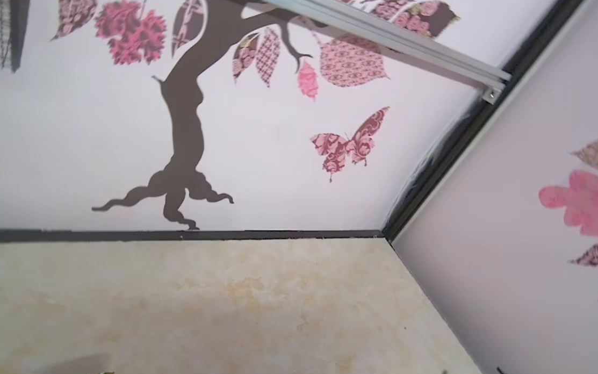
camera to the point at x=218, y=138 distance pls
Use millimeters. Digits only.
616

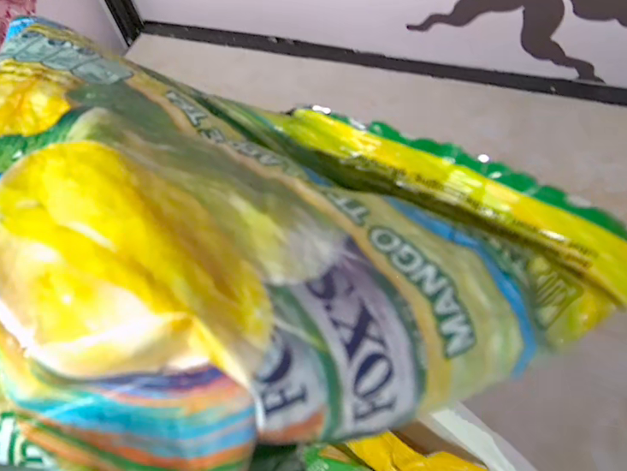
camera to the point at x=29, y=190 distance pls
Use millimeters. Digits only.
83

